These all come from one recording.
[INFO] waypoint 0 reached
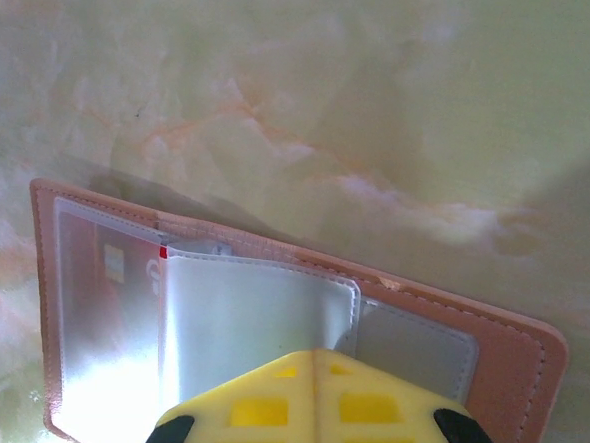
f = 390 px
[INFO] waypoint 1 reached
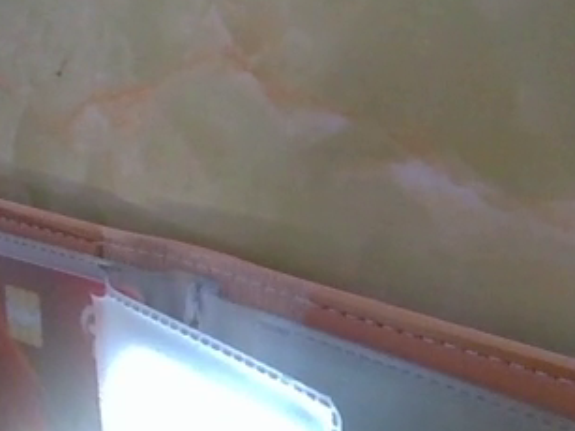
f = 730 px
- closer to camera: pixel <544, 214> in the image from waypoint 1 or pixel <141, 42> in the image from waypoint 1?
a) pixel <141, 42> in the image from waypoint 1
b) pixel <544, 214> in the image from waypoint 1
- b)
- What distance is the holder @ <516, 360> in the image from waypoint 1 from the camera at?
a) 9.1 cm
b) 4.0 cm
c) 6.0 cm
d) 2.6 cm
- a)
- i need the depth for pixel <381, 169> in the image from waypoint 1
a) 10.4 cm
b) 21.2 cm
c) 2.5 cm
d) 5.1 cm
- a)
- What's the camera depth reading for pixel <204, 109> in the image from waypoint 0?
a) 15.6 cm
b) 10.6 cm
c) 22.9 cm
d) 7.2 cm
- b)
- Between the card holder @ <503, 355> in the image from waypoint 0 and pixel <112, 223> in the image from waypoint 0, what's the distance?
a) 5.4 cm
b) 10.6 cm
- b)
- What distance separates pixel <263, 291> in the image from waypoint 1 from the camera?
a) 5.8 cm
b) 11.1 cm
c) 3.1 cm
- b)
